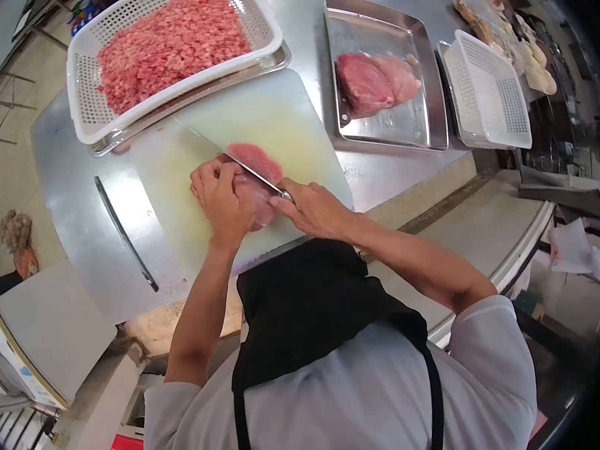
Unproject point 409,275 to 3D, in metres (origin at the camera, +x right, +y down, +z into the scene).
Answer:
(0.160, 0.073, 0.303)

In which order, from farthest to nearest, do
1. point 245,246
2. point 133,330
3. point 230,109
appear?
point 133,330, point 245,246, point 230,109

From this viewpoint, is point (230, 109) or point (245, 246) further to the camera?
point (245, 246)

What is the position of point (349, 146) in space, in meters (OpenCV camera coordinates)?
(0.116, -0.177, 0.493)

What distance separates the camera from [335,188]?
1.524ft

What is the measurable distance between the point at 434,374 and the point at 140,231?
1.903 feet

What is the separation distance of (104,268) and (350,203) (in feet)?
2.036

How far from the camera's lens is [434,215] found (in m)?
1.379

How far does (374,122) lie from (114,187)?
628 millimetres

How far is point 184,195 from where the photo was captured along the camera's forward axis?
43.3 centimetres

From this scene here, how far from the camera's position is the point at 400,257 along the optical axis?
11.73 inches

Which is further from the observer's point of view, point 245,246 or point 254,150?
point 245,246

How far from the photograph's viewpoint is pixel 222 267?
13.88 inches

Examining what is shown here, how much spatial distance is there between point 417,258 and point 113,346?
1.797 m

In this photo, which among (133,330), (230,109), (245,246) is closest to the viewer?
(230,109)

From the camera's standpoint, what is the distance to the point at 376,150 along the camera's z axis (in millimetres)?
504

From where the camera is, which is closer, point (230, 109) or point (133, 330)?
point (230, 109)

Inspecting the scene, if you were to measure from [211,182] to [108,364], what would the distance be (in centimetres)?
160.4

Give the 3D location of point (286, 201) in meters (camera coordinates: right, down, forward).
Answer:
(-0.021, -0.037, 0.361)

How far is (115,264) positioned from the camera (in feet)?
1.388

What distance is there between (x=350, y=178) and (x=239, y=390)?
17.87 inches

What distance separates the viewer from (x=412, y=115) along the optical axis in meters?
0.502

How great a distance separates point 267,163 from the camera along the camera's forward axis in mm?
425
